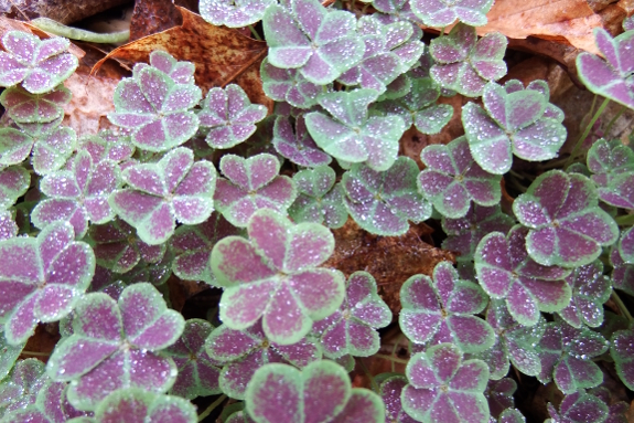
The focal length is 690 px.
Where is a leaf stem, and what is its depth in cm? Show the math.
Location: (586, 133)
Opposite edges: (565, 168), (608, 98)
Size in pixels = sqrt((608 - 565)^2 + (168 - 98)^2) = 82 px
Real size: about 1.8 cm
Distance = focal length * real size / size in pixels = 690 * 1.8 / 82 = 15.1 cm
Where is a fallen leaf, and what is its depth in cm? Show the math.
Location: (205, 53)
Opposite edges: (115, 49), (258, 66)
Size in pixels = sqrt((258 - 115)^2 + (66 - 49)^2) = 144 px
Real size: about 3.3 cm
Distance = focal length * real size / size in pixels = 690 * 3.3 / 144 = 15.8 cm
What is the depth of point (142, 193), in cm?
12.7
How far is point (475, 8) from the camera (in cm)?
14.2
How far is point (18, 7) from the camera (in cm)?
16.2
